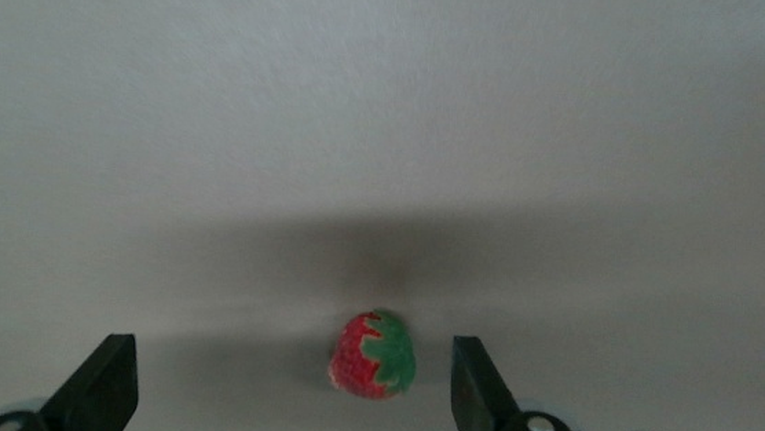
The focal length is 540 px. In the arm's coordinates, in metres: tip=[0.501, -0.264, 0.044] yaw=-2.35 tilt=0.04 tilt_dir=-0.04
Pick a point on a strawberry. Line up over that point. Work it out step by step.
Strawberry: pixel (372, 366)
Going straight down, the gripper lands at: (306, 294)
Gap right in the image ≈ 0.025 m
Gap up in the image ≈ -0.018 m
Image right, in the arm's axes = (cos(yaw), sin(yaw)) = (cos(-2.35), sin(-2.35)) = (-0.703, -0.711)
Image up, in the arm's axes = (-sin(yaw), cos(yaw)) = (0.711, -0.703)
Move = gap right * image right + gap up * image up = 0.025 * (-0.703, -0.711) + (-0.018) * (0.711, -0.703) = (-0.030, -0.005) m
New position = tip + move = (0.501, -0.264) + (-0.030, -0.005) = (0.471, -0.269) m
Length of the move = sqrt((-0.030)^2 + (-0.005)^2) = 0.030 m
Lined up already (within 0.02 m)? 0.030 >= 0.02, so no
